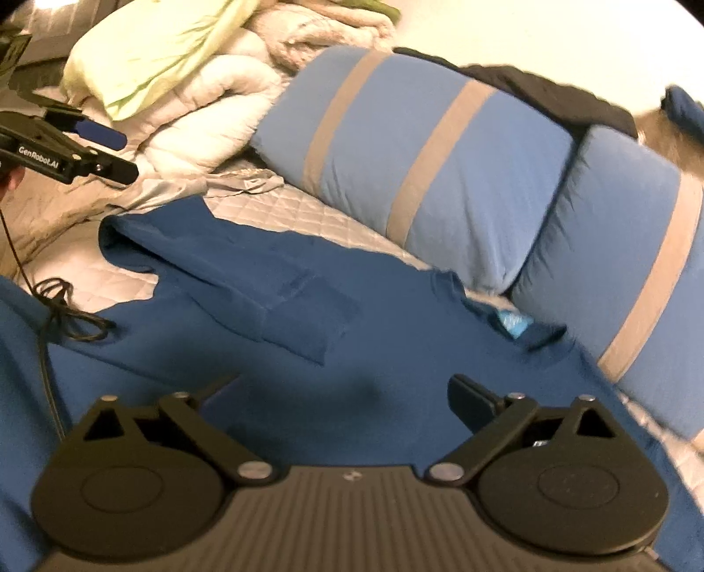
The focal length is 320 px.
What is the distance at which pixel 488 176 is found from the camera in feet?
1.421

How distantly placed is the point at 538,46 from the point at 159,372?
98.6 centimetres

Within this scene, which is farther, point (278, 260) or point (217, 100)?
point (217, 100)

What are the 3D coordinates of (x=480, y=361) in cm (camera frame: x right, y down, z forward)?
(13.3, 6.2, 31.9)

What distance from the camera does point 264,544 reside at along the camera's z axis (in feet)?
0.125

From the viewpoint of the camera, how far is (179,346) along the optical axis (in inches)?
8.84

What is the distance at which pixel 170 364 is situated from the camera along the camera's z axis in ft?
0.678

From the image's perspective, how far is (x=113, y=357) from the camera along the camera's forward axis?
0.596 feet

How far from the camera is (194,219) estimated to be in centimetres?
36.4

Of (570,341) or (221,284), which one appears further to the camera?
(570,341)

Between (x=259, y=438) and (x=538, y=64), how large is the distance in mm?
940

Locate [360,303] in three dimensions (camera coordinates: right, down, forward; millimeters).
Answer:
(9, 2, 333)

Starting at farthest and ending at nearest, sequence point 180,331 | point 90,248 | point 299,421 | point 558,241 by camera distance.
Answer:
point 558,241, point 90,248, point 180,331, point 299,421

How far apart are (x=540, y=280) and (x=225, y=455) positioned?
0.468 metres

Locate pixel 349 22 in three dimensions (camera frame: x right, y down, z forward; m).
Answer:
(-0.005, -0.747, 0.653)

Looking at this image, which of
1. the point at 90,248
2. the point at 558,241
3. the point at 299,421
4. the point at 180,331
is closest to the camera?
the point at 299,421

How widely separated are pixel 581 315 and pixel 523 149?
0.844ft

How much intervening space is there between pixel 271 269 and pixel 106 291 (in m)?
0.185

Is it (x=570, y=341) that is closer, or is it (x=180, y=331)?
(x=180, y=331)

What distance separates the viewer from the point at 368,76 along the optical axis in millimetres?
506

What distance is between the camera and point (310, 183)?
1.988ft

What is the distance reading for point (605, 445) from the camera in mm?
53

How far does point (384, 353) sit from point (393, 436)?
84 millimetres
